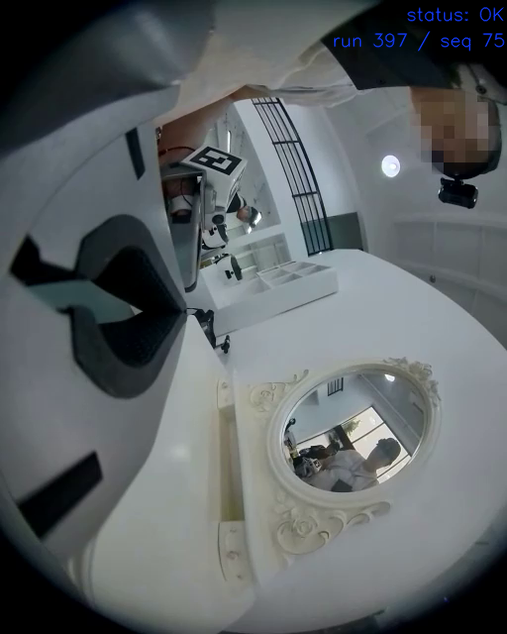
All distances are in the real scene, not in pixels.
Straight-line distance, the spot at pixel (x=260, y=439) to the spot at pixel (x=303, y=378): 1 foot.
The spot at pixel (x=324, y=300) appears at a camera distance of 4 feet.
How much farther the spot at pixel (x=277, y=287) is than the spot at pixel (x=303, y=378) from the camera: 2 feet.
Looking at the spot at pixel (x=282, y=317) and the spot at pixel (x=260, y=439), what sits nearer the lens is the spot at pixel (x=260, y=439).
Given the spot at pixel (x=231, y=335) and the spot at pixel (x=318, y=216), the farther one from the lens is the spot at pixel (x=318, y=216).
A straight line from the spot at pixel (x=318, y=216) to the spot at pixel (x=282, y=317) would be 12 feet long.
